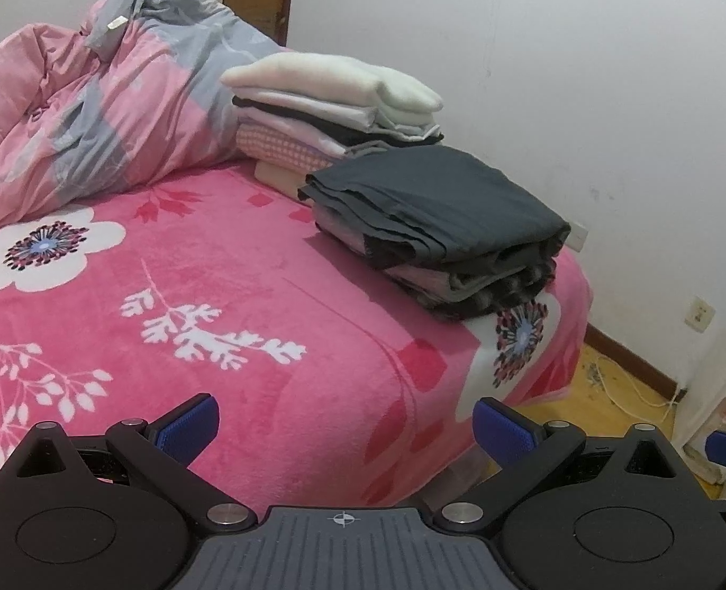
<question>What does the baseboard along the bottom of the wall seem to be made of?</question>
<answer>Brown wood</answer>
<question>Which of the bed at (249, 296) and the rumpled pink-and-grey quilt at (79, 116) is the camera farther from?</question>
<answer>The rumpled pink-and-grey quilt</answer>
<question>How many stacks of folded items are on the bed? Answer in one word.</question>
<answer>Two</answer>
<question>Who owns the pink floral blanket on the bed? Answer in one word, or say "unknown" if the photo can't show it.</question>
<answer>Unknown</answer>
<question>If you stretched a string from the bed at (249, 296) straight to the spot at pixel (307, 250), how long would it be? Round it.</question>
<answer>About 11 centimeters</answer>
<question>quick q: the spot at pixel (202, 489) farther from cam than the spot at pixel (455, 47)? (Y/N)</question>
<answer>N</answer>
